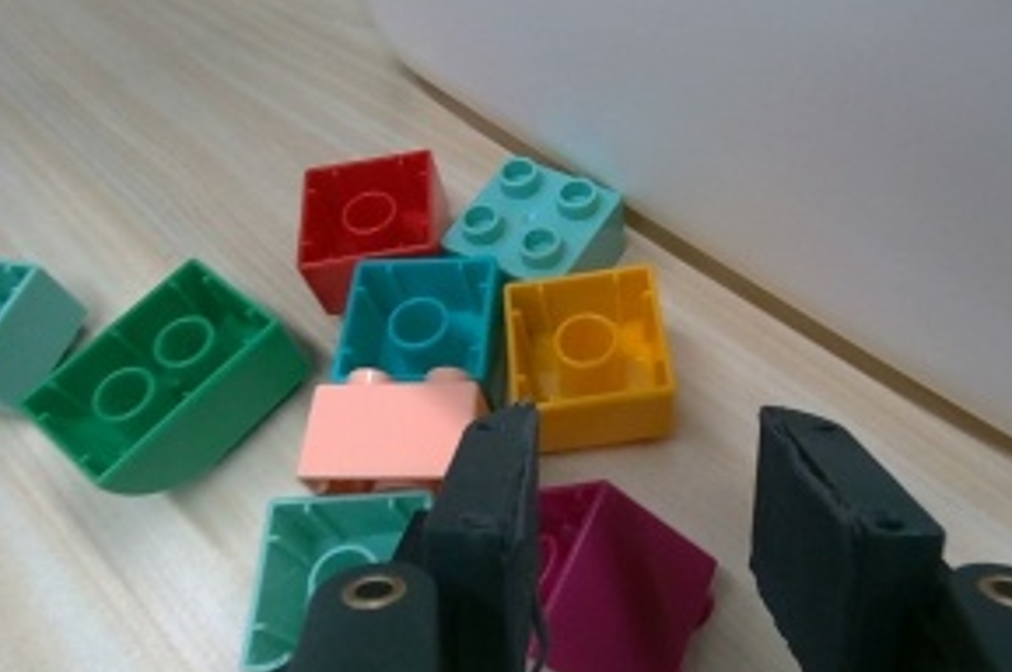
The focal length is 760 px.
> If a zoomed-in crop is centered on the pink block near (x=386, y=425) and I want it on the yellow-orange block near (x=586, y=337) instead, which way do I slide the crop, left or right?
right
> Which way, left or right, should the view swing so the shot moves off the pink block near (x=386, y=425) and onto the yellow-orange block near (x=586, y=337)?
right
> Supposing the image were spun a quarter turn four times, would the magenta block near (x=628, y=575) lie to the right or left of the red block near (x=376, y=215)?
right
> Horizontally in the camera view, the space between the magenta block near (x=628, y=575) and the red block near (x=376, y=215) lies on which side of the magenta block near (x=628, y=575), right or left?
left
